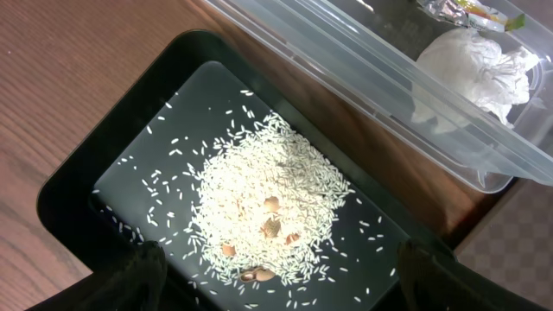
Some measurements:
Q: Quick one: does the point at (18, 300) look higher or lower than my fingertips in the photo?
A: The point at (18, 300) is lower in the photo.
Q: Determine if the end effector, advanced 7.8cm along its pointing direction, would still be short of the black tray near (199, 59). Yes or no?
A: yes
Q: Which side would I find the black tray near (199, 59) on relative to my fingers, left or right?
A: Left, as far as I can tell.
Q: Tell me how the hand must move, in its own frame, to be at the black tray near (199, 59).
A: It's 6.5cm to the left, 4.2cm up and 17.3cm forward.
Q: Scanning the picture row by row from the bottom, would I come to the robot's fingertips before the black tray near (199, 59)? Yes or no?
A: Yes.
